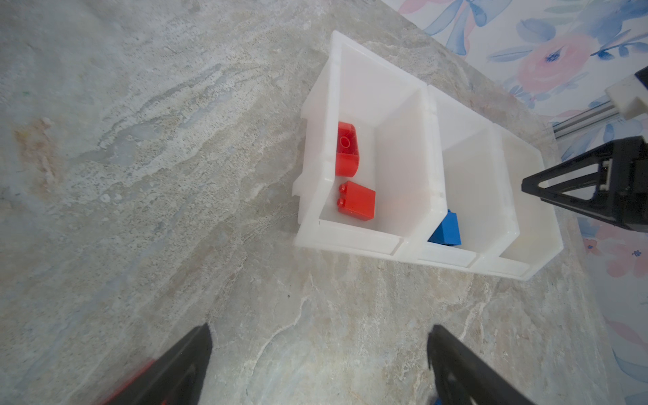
[request] If the image were rotated by four quarter turns, would the blue lego at (x=446, y=237) sit on the right or left?
A. right
B. left
[reply] A.
[request] Which edge of the image, right or left, is the gripper closer to than the blue lego at (x=446, y=237) is?
A. left
B. right
[reply] A.
[request] If the wrist camera were remounted upside down, on which side of the gripper would the red lego at (x=356, y=201) show up in its photos, left or right?
A. left
B. right
[reply] A.
